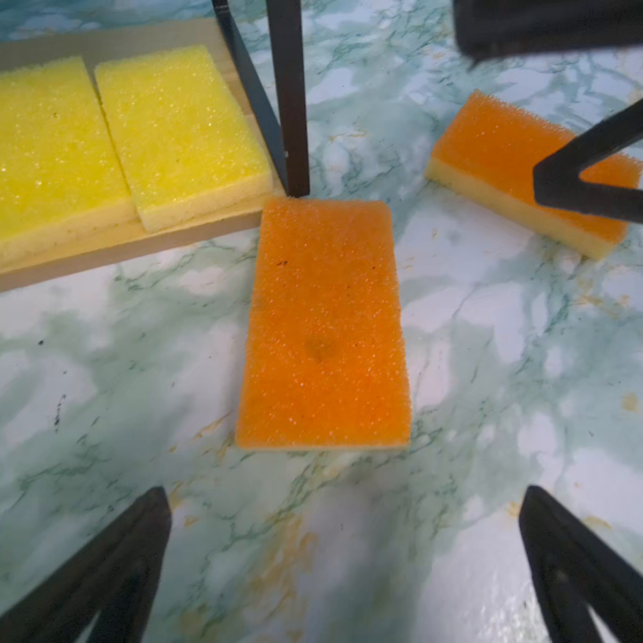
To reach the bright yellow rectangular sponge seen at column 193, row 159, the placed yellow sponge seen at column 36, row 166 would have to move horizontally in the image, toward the right.
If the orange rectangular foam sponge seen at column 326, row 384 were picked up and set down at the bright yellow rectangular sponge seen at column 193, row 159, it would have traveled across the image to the left.
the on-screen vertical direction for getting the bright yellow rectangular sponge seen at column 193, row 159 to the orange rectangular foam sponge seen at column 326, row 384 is down
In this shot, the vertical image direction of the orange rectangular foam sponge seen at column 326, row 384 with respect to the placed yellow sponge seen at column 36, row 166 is down.
